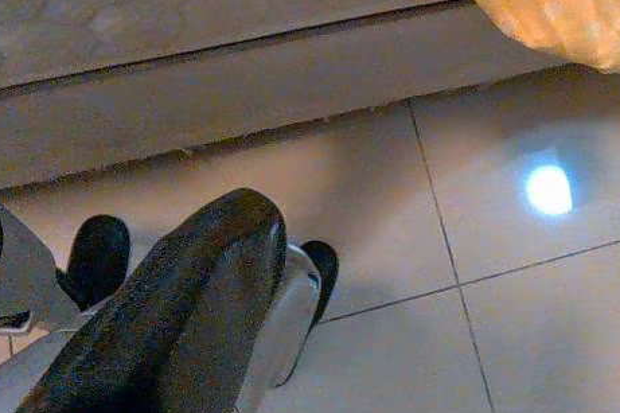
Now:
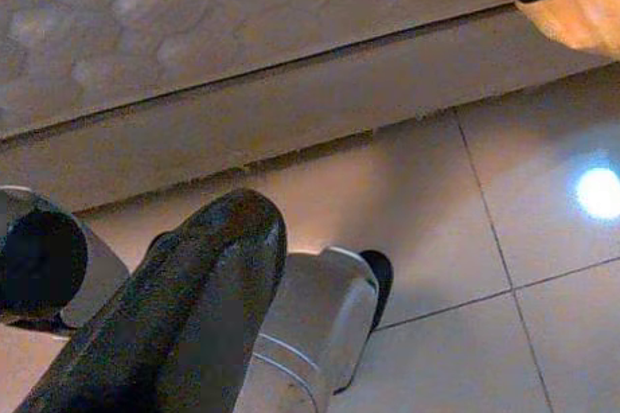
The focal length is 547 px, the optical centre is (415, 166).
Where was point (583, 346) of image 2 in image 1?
[524, 343]
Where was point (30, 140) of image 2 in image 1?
out of view
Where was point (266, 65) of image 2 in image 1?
[212, 44]
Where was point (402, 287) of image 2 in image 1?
[347, 279]
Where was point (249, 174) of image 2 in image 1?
[191, 157]
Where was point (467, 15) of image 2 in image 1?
[424, 6]
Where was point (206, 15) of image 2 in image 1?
out of view
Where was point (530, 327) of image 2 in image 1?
[474, 323]
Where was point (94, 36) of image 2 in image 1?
[17, 1]
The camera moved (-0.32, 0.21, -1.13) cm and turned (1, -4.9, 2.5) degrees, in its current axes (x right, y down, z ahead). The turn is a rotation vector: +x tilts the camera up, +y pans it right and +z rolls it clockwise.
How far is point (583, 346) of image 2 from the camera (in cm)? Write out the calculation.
Same point in image 1: (524, 343)
Lens distortion: small
Without the rotation = (524, 343) rotated by (-1, 4.9, -2.5) degrees = (583, 351)
Disparity in y = 351 − 346 = 5 px, too small to triangulate
Depth by eye ≈ 67.0 cm
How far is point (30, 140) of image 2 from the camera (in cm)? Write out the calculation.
Same point in image 1: out of view, so can't triangulate
Depth by eye ≈ 51.4 cm
